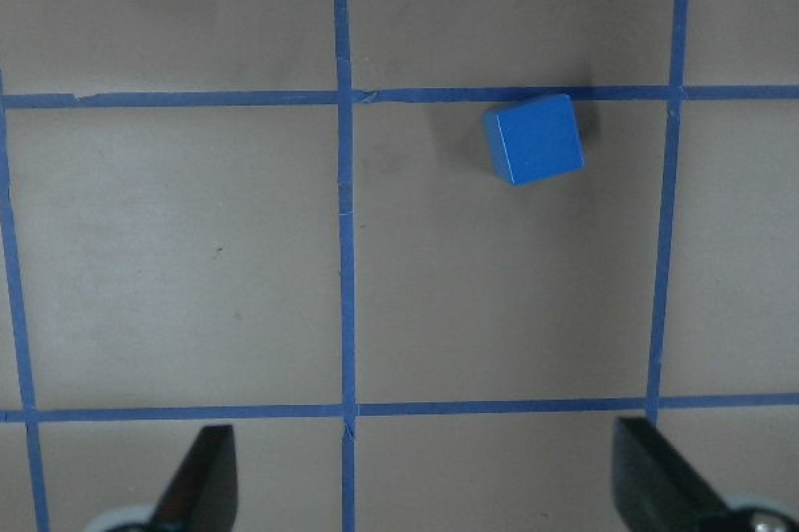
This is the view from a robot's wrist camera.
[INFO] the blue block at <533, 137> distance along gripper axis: 251 millimetres
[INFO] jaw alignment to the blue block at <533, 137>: 90 millimetres right / 78 millimetres up
